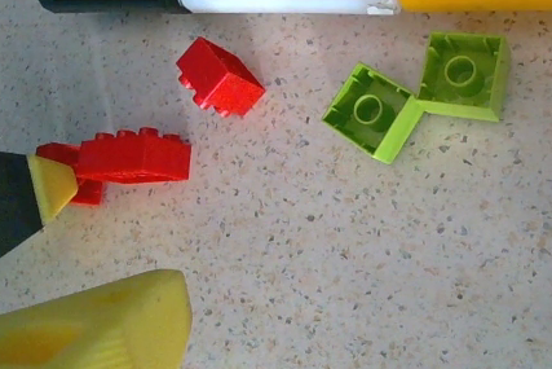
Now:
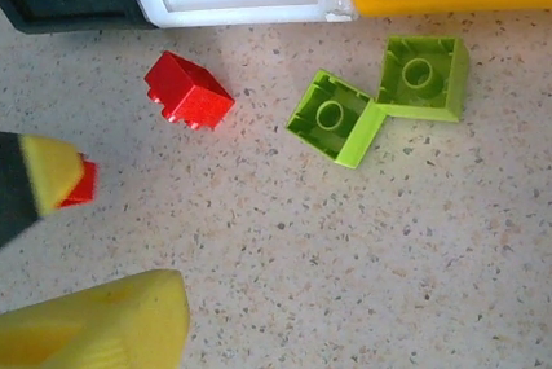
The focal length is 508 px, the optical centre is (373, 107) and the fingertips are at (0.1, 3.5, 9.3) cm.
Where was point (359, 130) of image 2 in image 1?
[397, 125]
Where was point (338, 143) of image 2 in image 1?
[374, 137]
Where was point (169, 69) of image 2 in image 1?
[203, 55]
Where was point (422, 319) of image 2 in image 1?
[454, 318]
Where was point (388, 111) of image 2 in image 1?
[426, 108]
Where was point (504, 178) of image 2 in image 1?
[543, 180]
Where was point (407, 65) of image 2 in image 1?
[450, 62]
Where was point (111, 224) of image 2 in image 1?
[135, 208]
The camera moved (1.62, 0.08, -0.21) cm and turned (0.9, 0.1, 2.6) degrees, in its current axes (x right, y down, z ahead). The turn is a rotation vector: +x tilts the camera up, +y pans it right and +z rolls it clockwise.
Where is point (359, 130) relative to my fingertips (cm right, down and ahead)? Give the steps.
Match in image 1: (397, 125)
Lens distortion: small
Without the rotation = (397, 125) rotated by (-0.9, -0.1, -2.6) degrees = (397, 132)
Disparity in x = 397 − 359 = 38 px
Pixels from centre = 397 − 373 = 24 px
Depth = (focal length × move right − pixels from centre × move ahead) ÷ disparity = (508 × 1.62 − 24 × (-0.21)) ÷ 38 = (822.96 − (-5.04)) ÷ 38 = 828 ÷ 38 = 21.8 cm
Right of the camera = (x − centre x) × depth ÷ focal length = (359 − 373) × 21.8 ÷ 508 = -0.6 cm
Down from the camera = (y − centre y) × depth ÷ focal length = (130 − 107) × 21.8 ÷ 508 = 1.0 cm
Offset = (right, down, depth) − fingertips = (-0.6, 1.0, 21.8) − (0.1, 3.5, 9.3) = (-0.7, -2.5, 12.5) cm
Between the fingers? no
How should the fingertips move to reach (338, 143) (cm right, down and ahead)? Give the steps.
Match in image 1: (374, 137)
Lens distortion: small
Without the rotation = (374, 137) rotated by (-0.9, -0.1, -2.6) degrees = (375, 145)
Disparity in x = 375 − 338 = 37 px
Pixels from centre = 375 − 373 = 2 px
Depth = (focal length × move right − pixels from centre × move ahead) ÷ disparity = (508 × 1.62 − 2 × (-0.21)) ÷ 37 = (822.96 − (-0.42)) ÷ 37 = 823.38 ÷ 37 = 22.3 cm
Right of the camera = (x − centre x) × depth ÷ focal length = (338 − 373) × 22.3 ÷ 508 = -1.5 cm
Down from the camera = (y − centre y) × depth ÷ focal length = (143 − 107) × 22.3 ÷ 508 = 1.6 cm
Offset = (right, down, depth) − fingertips = (-1.5, 1.6, 22.3) − (0.1, 3.5, 9.3) = (-1.6, -1.9, 13.0) cm
Between the fingers? no
